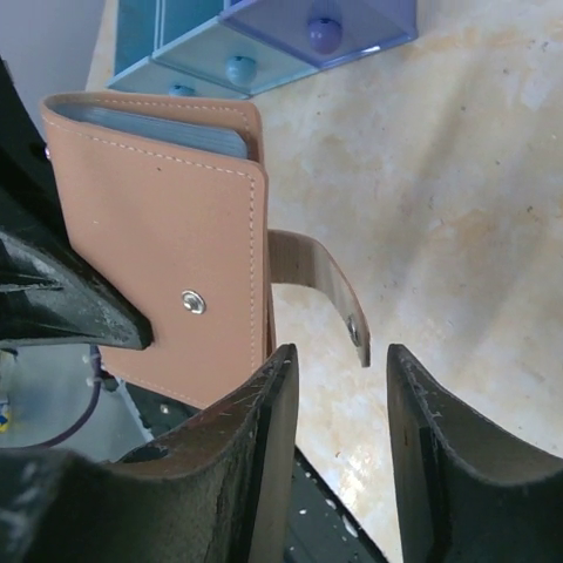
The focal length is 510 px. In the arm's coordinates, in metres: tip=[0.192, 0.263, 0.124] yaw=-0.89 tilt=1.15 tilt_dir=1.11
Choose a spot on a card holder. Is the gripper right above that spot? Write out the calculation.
Card holder: pixel (161, 198)
Going straight down, the gripper lands at: (512, 350)
Gap right in the picture ≈ -0.034 m
Gap up in the picture ≈ 0.044 m
Picture right, in the arm's axes = (cos(yaw), sin(yaw)) = (cos(-0.89), sin(-0.89)) = (0.629, -0.777)
Picture up, in the arm's axes = (-sin(yaw), cos(yaw)) = (0.777, 0.629)
Move = gap right × picture right + gap up × picture up = -0.034 × (0.629, -0.777) + 0.044 × (0.777, 0.629) = (0.013, 0.054) m
Goal = tip + move = (0.192, 0.263) + (0.013, 0.054) = (0.205, 0.317) m
Distance to move = √(0.013² + 0.054²) = 0.056 m
Lined up (within 0.02 m)? 0.056 ≥ 0.02, so no
